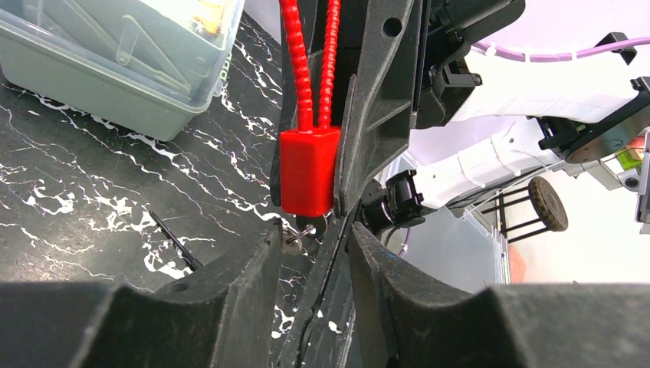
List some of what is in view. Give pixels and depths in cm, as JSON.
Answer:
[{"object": "red lock", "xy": [309, 172], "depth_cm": 12.0}, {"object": "key", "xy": [304, 231], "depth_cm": 54.1}]

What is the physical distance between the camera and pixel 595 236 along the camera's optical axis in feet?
7.383

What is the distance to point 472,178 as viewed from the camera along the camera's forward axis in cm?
49.1

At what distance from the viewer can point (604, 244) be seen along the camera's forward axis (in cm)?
219.3

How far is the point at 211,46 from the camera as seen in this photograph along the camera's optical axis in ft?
1.076

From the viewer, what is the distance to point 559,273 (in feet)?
7.552

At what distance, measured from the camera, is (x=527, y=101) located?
1.048ft

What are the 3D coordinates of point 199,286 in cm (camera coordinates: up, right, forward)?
(-2.2, -2.7, 7.4)

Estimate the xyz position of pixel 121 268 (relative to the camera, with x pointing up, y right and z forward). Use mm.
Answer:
(-91, -221, 367)

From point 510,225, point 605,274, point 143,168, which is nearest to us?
point 143,168

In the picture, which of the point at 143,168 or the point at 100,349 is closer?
the point at 100,349

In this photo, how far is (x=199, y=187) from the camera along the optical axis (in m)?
0.467

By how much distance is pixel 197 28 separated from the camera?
325 mm

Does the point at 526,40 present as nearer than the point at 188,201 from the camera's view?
No

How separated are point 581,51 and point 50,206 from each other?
0.570m

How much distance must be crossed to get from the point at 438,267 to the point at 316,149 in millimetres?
716

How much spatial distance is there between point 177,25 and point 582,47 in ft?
2.234

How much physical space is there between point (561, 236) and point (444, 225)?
2.153 meters
